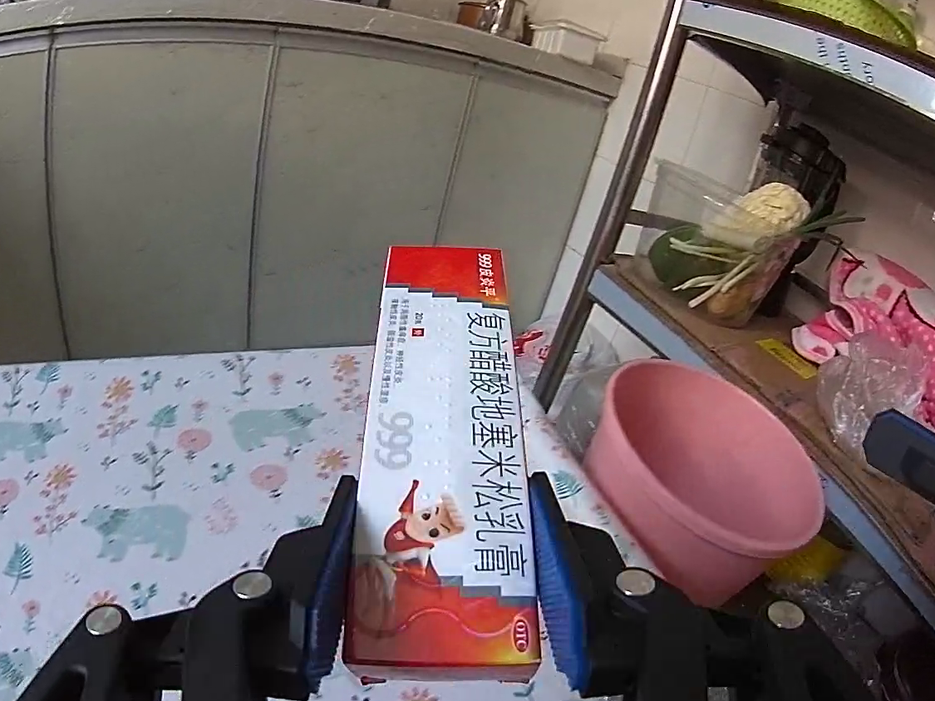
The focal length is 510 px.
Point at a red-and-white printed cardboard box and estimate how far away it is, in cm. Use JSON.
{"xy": [442, 593], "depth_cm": 9.9}
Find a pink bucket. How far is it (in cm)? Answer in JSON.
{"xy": [715, 487], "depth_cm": 48.0}
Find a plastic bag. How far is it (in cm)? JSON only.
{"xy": [881, 375], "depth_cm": 39.2}
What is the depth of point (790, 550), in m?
0.286
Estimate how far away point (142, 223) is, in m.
0.778
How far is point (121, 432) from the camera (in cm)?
28.7
